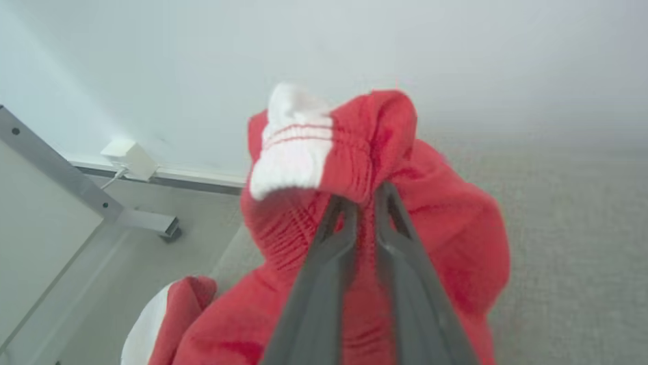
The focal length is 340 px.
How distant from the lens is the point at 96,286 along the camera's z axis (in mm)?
776

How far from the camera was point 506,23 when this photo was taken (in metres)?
0.298

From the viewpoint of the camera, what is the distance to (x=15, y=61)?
2.298ft

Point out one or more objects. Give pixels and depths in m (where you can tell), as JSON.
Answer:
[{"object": "grey fabric table", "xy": [631, 249], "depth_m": 0.182}, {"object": "red garment", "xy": [448, 221]}]

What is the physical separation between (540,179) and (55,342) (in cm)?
90.2

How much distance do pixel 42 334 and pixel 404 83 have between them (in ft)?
2.862

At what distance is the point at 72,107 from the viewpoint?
780mm

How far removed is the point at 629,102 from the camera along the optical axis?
301 mm

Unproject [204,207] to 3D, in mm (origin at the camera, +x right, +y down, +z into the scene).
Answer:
(-287, 60, 835)

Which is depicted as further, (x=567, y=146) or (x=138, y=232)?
(x=138, y=232)

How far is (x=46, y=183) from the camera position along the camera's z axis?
0.670 meters

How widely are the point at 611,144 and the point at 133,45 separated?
2.259 ft

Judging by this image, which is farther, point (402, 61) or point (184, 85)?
point (184, 85)

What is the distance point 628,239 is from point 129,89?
74.2cm

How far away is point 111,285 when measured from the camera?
768 mm

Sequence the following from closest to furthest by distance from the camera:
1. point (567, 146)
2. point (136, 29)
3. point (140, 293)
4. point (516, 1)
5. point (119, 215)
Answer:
1. point (516, 1)
2. point (567, 146)
3. point (136, 29)
4. point (140, 293)
5. point (119, 215)

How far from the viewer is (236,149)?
2.108 ft

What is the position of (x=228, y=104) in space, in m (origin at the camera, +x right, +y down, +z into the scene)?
(-0.157, -0.130, 0.555)
